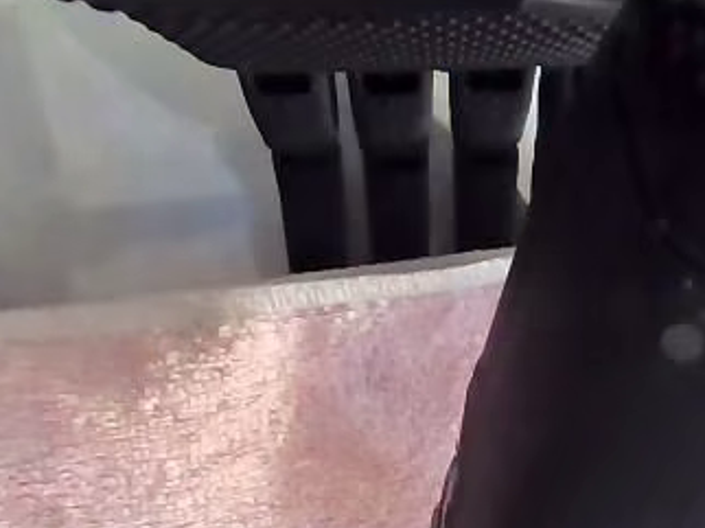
I want the one farther from the camera, point (314, 366) or point (60, 97).

point (60, 97)

which of point (309, 522) and point (443, 5) does the camera see from farther away

point (309, 522)

Depth check: is point (487, 443) in front of point (403, 386) from the camera's point of view? True or false?

true

Please tell me the depth of point (272, 469) as seen from the camera. No need to be exact.

142 mm

